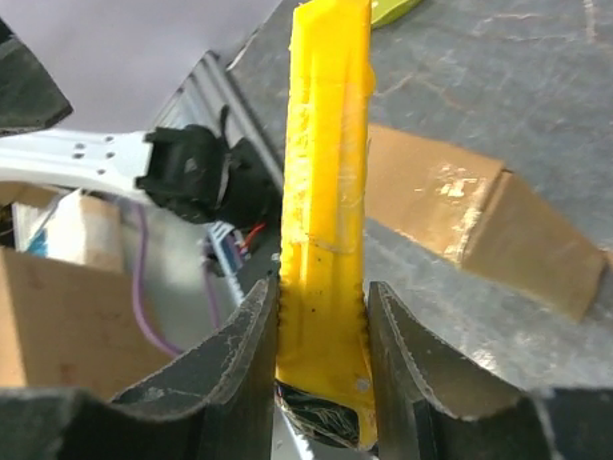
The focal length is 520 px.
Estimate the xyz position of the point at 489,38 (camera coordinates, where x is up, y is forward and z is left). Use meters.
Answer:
(0.178, 0.468, -0.170)

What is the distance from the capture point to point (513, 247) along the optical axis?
0.256m

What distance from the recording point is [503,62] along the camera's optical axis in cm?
45.2

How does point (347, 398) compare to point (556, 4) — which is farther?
point (556, 4)

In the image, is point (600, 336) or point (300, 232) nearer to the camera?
point (300, 232)

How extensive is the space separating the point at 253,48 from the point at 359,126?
24.59 inches

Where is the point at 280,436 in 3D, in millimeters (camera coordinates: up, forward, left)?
(-27, 68, 3)

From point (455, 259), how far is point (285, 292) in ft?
0.392

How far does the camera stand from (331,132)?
143 mm

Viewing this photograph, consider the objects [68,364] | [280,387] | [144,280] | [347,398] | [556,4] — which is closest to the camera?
[280,387]

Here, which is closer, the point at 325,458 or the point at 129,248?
the point at 325,458

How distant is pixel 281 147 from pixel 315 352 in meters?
0.506

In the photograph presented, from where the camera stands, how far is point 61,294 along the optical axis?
1.995 ft

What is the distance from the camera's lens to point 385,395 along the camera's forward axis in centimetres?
7.6

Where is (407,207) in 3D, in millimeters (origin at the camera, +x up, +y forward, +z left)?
(11, 261, -51)

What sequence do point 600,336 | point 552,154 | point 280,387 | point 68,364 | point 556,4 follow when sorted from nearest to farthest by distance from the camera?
1. point 280,387
2. point 600,336
3. point 552,154
4. point 556,4
5. point 68,364

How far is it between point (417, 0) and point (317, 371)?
49.3cm

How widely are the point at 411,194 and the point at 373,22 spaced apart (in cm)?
34.9

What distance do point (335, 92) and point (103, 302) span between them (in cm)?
57.5

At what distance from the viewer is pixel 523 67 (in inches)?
17.25

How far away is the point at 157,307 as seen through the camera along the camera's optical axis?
703 mm

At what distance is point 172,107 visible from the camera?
0.825 meters

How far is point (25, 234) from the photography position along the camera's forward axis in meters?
1.064
